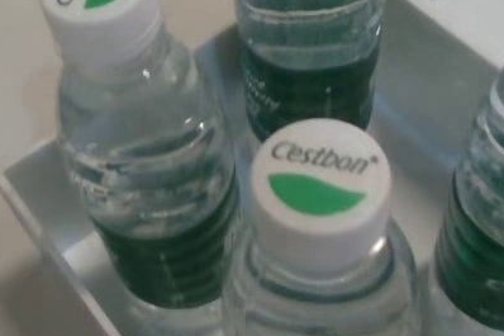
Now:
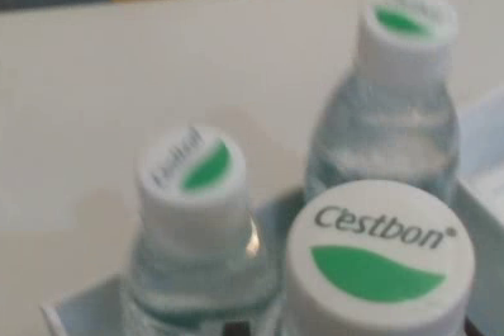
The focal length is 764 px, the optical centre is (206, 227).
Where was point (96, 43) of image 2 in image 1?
out of view
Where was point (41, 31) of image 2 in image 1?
out of view
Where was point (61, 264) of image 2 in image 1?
[18, 147]
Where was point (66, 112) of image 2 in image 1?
out of view
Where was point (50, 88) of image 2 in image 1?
out of view
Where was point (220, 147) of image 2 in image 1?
out of view
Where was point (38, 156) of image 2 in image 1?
out of view
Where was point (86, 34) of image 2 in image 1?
out of view
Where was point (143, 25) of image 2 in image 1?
out of view
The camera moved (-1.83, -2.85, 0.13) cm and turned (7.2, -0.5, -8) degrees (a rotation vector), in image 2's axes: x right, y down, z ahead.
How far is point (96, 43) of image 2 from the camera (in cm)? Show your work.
Match in image 1: out of view, so can't triangulate
Depth by eye ≈ 62.9 cm
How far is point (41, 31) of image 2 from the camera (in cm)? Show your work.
Match in image 1: out of view, so can't triangulate
Depth by eye ≈ 64.4 cm
